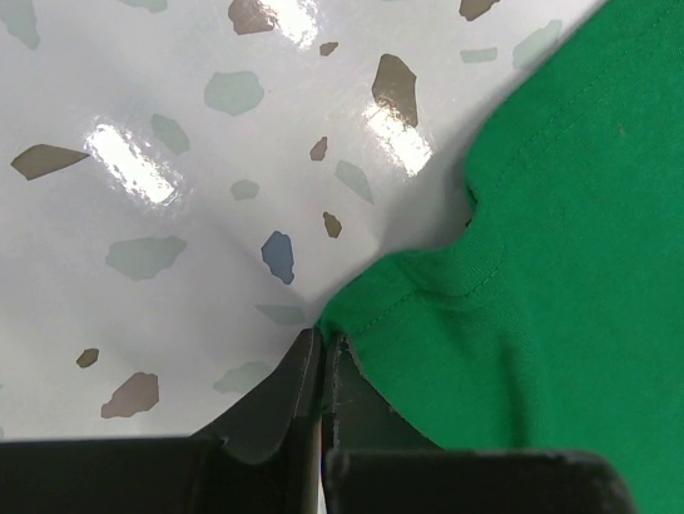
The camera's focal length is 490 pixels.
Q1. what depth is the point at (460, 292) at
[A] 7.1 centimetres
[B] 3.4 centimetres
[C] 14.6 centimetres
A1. C

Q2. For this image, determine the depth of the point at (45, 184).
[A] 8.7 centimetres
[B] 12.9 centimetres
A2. B

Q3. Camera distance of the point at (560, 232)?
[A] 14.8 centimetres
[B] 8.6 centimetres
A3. A

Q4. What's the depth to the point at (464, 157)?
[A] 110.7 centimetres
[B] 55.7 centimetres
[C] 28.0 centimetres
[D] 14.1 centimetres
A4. D

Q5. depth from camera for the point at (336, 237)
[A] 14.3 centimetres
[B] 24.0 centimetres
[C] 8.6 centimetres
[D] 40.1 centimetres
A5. A

